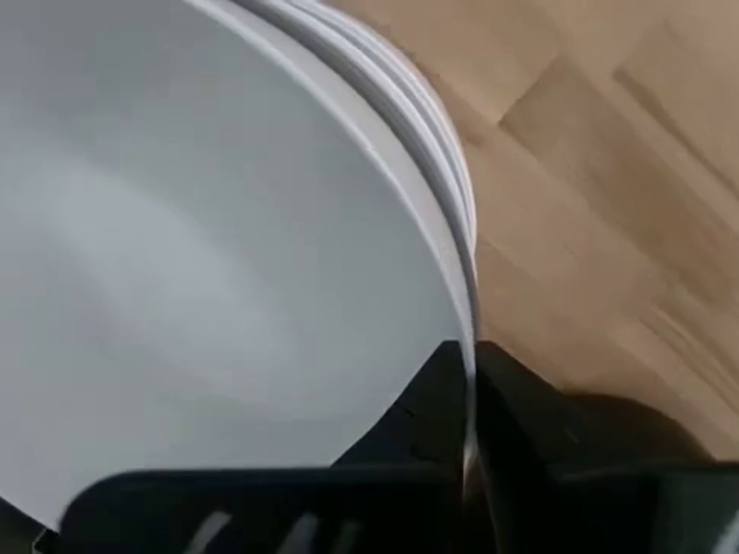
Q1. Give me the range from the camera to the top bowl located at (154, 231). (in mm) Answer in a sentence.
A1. The camera is separated from the top bowl located at (154, 231) by 141 mm.

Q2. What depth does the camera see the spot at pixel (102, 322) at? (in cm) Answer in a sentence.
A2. Relative to the camera, the spot at pixel (102, 322) sits at a depth of 15 cm.

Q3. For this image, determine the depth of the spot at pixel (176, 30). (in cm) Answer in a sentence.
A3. From the viewpoint of this photo, the spot at pixel (176, 30) is 10 cm away.

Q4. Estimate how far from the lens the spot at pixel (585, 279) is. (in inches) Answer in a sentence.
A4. Relative to the camera, the spot at pixel (585, 279) sits at a depth of 9 in.

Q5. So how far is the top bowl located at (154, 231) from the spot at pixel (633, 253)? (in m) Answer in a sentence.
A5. A straight line from the top bowl located at (154, 231) to the spot at pixel (633, 253) would be 0.20 m long.

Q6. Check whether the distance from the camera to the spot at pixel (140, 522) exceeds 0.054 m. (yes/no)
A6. No.

